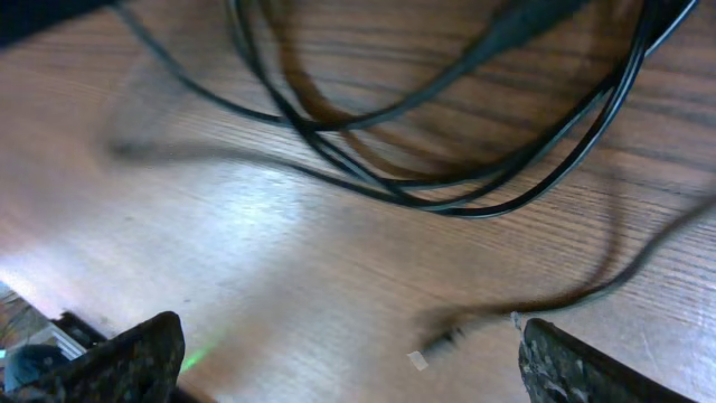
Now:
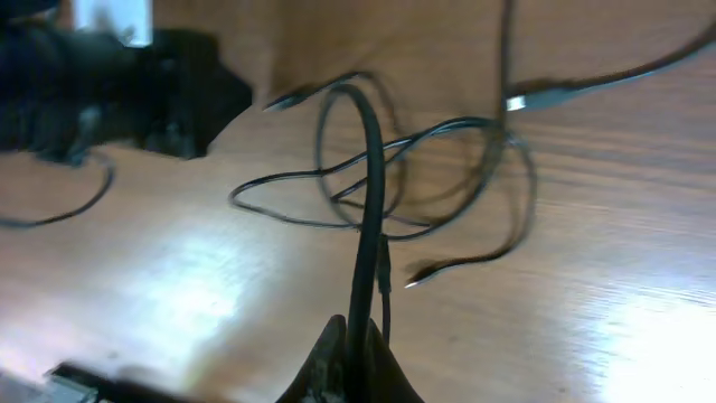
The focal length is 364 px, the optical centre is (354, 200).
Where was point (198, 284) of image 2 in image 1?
[168, 272]
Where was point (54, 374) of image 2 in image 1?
[56, 325]
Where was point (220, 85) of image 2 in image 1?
out of view
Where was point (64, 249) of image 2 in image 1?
[38, 197]
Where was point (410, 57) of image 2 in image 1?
out of view
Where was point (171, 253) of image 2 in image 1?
[135, 227]
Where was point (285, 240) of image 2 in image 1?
[265, 244]
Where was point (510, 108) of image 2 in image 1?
out of view
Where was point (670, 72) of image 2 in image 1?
out of view
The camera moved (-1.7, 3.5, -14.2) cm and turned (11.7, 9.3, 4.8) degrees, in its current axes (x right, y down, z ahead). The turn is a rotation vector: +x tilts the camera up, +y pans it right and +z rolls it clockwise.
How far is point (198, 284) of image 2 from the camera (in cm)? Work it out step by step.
Same point in image 1: (168, 272)
Lens distortion: small
With the camera's turn undone = (168, 272) rotated by (-11.7, -9.3, -4.8) degrees = (79, 388)
Shift in x = 79 - 198 = -119 px
Pixels from centre = 79 - 354 = -275 px
Depth = (focal length * move right - pixels from centre * move ahead) / shift = (364 * (-1.7) - (-275) * (-14.2)) / (-119) = (-618.8 - 3905) / (-119) = -4523.8 / (-119) = 38.0 cm
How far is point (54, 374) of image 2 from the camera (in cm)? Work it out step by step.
Same point in image 1: (56, 325)
Lens distortion: small
With the camera's turn undone = (56, 325) rotated by (-11.7, -9.3, -4.8) degrees = (-87, 486)
Shift in x = -87 - 54 = -141 px
Pixels from centre = -87 - 354 = -441 px
Depth = (focal length * move right - pixels from centre * move ahead) / shift = (364 * (-1.7) - (-441) * (-14.2)) / (-141) = (-618.8 - 6262.2) / (-141) = -6881 / (-141) = 48.8 cm
